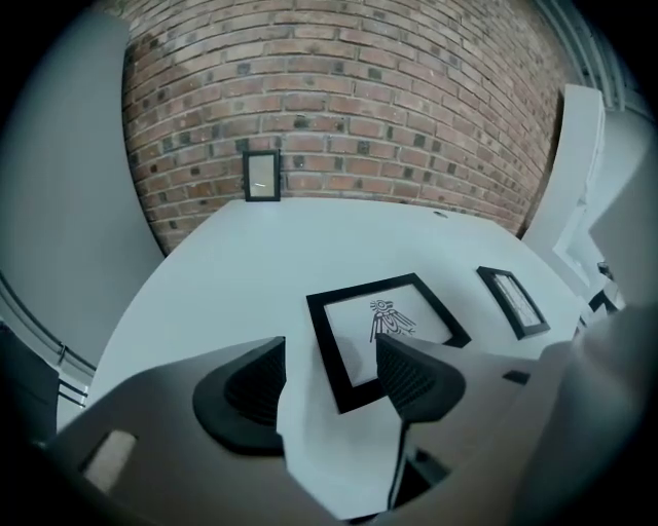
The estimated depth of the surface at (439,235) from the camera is 35 centimetres.
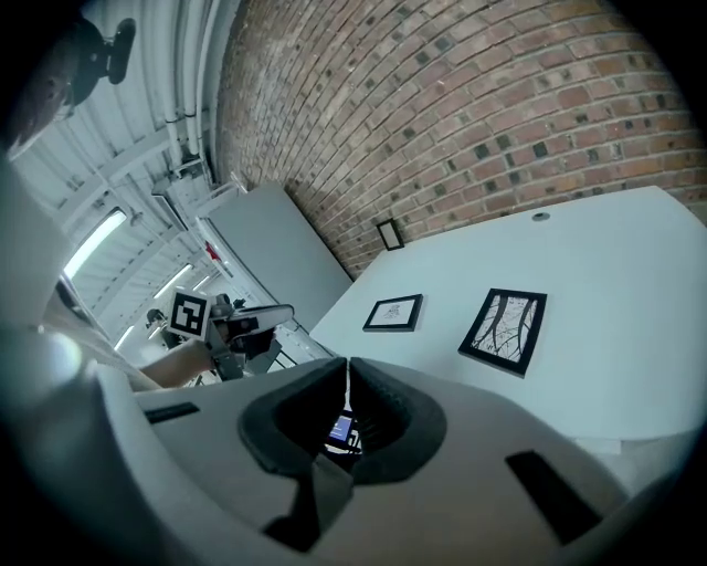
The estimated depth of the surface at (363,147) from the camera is 60 centimetres.
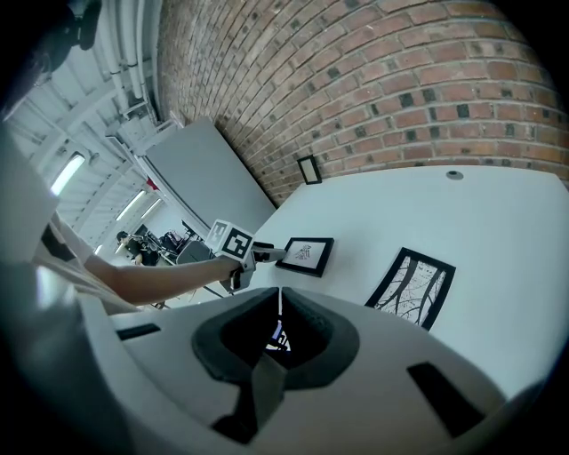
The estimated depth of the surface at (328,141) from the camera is 52 centimetres.
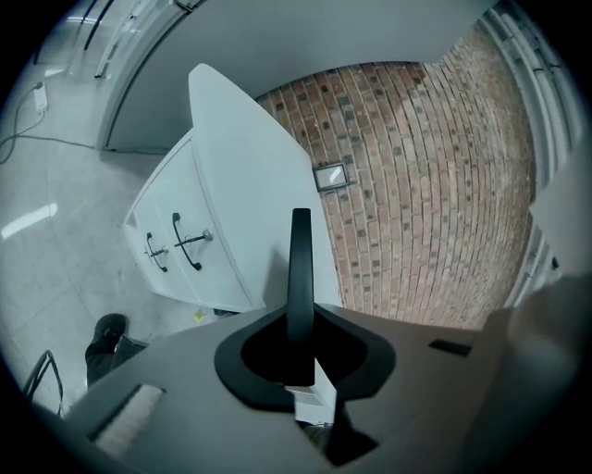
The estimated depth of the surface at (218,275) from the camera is 22 centimetres.
